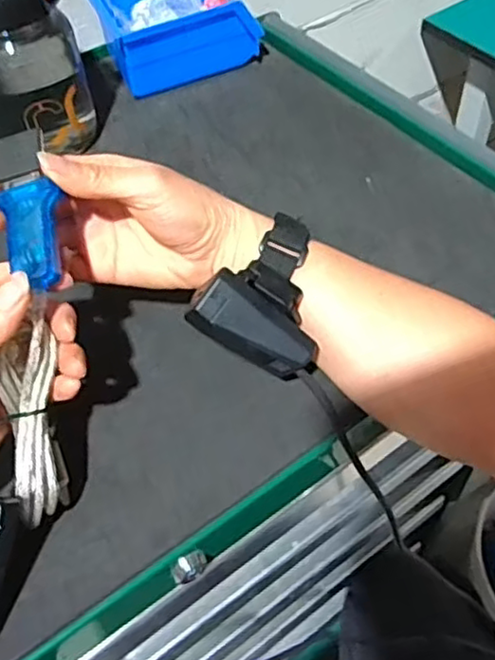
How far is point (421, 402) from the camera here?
0.366 m

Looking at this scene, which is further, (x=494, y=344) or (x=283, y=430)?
(x=283, y=430)

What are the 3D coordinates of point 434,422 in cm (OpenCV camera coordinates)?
(10.4, 5.1, 36.9)

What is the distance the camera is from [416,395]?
0.365 m

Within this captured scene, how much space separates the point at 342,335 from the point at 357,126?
0.889ft

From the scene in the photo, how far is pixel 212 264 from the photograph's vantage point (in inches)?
15.42

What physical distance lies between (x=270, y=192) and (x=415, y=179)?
11.6 cm

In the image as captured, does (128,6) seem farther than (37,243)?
Yes

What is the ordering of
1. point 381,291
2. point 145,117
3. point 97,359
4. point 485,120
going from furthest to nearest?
1. point 485,120
2. point 145,117
3. point 97,359
4. point 381,291

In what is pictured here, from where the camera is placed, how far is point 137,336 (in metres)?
0.448

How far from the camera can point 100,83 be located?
632 millimetres

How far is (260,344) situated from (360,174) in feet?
0.793

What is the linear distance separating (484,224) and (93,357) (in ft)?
0.988

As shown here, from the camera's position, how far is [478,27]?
90.2cm

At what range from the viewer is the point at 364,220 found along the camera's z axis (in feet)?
1.637

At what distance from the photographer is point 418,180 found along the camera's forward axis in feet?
1.720

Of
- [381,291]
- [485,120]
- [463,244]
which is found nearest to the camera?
[381,291]

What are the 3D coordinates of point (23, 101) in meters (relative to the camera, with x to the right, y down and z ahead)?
(-0.177, -0.180, 0.509)

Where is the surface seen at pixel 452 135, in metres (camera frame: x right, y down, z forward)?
(0.181, -0.173, 0.577)

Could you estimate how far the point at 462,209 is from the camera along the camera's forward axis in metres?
0.502

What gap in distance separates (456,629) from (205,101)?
1.852 ft

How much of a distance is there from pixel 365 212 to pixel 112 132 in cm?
24.3

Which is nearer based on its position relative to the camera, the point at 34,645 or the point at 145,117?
the point at 34,645
